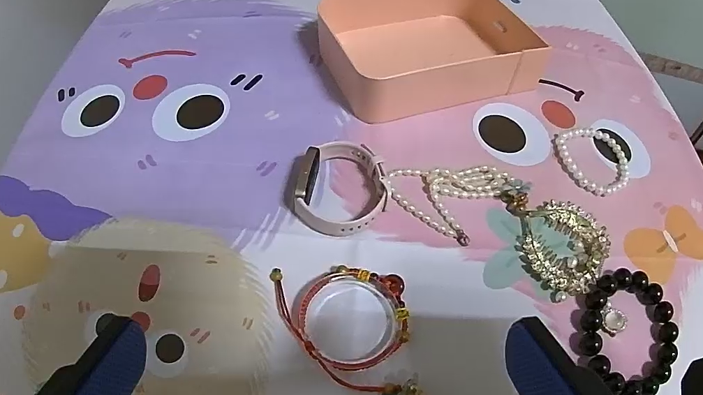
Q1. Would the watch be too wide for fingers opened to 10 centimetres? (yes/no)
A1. no

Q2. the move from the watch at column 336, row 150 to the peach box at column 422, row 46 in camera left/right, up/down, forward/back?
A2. right: 8 centimetres, up: 11 centimetres, forward: 8 centimetres

